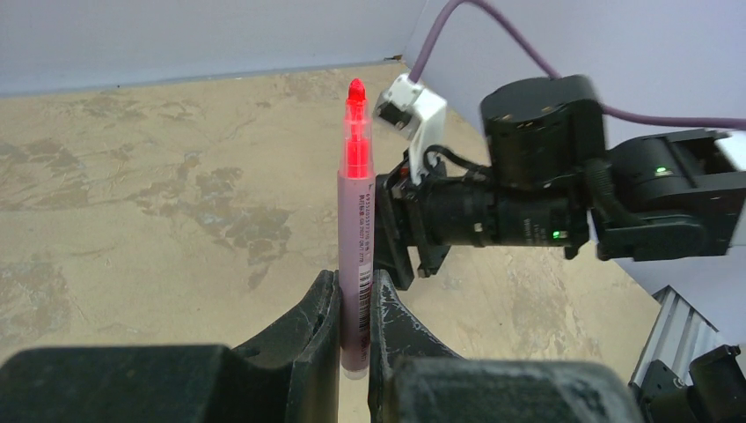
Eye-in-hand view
[request] Tell me the width of the pen in the real world. (in inches)
[reply] Around 0.4 in across.
